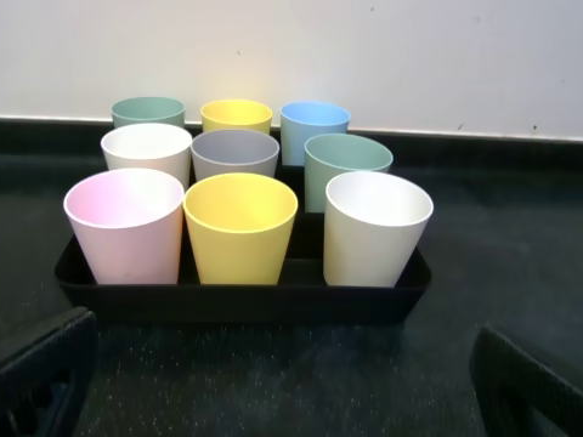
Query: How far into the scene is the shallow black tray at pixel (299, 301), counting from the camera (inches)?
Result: Roughly 10.6in from the viewpoint.
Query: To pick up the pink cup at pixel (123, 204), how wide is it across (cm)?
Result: Best guess: 6.5cm.
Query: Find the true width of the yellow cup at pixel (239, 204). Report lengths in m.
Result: That'd be about 0.063m.
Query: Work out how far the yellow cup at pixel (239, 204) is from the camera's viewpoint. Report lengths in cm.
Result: 29.2cm from the camera.
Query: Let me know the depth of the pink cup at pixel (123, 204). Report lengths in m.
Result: 0.281m, roughly.
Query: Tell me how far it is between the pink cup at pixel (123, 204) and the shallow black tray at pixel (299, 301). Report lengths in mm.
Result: I'd say 142mm.
